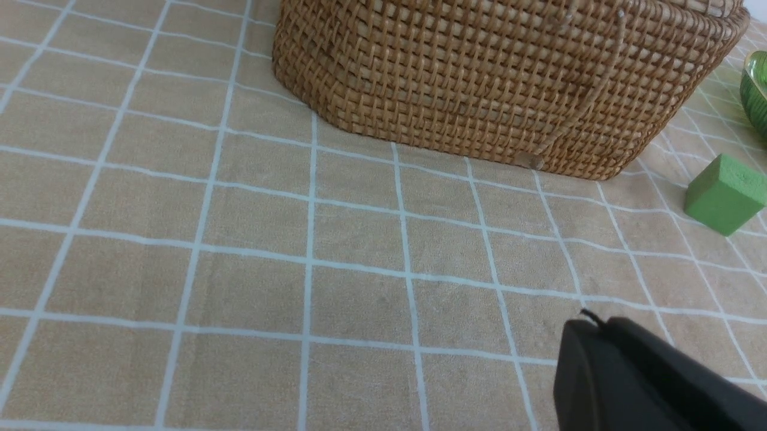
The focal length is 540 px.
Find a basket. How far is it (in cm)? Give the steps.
Location: (479, 78)
Edge pixels: (287, 90), (694, 90)
Apparent size = 694 - 287 = 407 px
True size: about 23.4 cm
Distance = focal length * true size / apparent size = 540 * 23.4 / 407 = 31.0 cm
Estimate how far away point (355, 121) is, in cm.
30.9
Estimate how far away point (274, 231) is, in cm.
25.2
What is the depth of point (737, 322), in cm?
32.9
